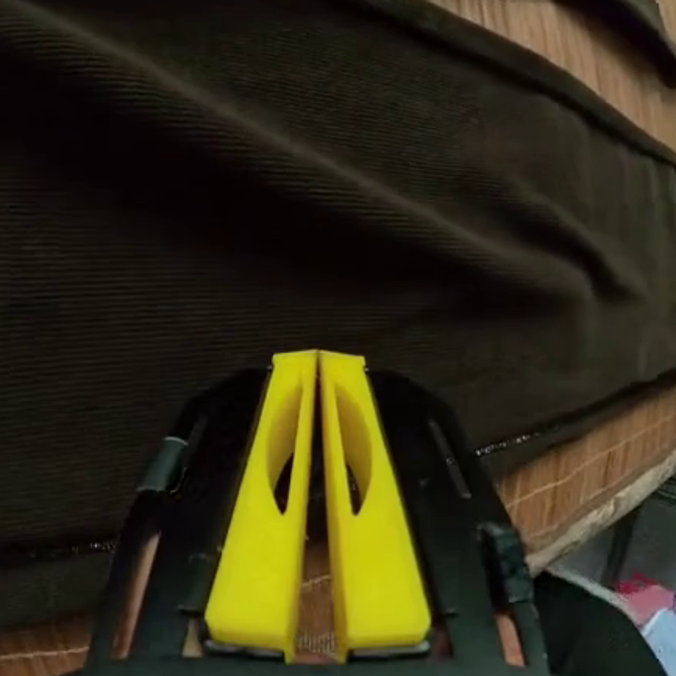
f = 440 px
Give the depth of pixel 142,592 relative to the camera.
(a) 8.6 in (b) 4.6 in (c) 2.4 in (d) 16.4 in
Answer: (c)
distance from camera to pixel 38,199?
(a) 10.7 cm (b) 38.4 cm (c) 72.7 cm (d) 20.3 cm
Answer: (a)
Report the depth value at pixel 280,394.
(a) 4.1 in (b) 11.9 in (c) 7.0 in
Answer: (a)
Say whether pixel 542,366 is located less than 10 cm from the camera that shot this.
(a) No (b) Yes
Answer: (a)
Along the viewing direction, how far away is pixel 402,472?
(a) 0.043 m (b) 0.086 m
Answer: (b)
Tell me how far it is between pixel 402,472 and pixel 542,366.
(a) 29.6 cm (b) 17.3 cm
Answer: (b)
